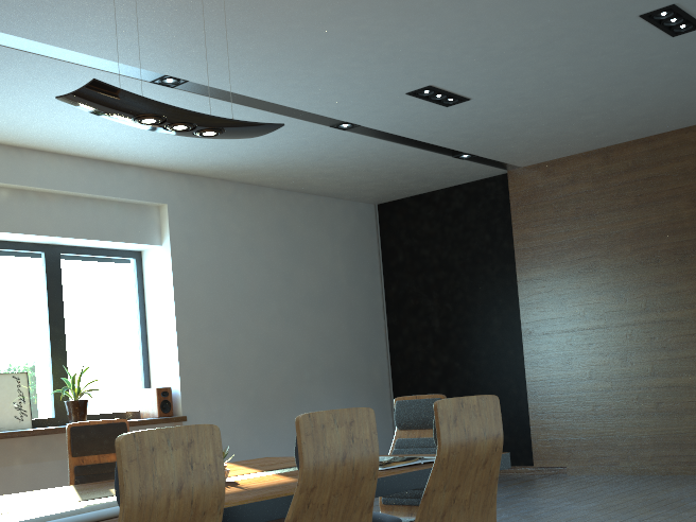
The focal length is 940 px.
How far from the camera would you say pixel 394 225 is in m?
12.9

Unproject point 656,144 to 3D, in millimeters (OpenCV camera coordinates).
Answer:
(3363, -1256, 10554)

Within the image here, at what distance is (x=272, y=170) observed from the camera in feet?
34.9

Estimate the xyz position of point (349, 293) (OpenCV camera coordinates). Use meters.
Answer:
(0.02, 0.43, 12.39)

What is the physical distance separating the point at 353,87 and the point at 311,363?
4.50 meters

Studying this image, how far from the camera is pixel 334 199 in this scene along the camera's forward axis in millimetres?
12443

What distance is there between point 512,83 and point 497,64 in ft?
1.87

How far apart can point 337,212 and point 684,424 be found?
5026 mm

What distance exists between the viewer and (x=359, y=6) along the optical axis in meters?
6.41

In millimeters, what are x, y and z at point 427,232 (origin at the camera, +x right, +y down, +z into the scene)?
(1040, -363, 12538)

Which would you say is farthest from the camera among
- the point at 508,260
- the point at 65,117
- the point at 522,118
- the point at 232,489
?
the point at 508,260

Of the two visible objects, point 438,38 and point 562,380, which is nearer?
point 438,38

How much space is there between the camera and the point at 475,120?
9376mm

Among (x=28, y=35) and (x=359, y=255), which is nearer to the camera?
(x=28, y=35)

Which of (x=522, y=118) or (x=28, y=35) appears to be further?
(x=522, y=118)

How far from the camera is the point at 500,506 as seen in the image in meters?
8.65

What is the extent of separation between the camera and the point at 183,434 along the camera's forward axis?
2.50 metres

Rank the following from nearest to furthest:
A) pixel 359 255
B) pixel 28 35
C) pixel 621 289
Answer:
pixel 28 35 < pixel 621 289 < pixel 359 255

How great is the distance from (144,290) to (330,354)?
2686 millimetres

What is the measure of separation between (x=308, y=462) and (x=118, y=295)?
7514 millimetres

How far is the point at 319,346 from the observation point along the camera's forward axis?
11.8m

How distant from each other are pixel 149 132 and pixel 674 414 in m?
6.25

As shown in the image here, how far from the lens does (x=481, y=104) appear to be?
8858 mm
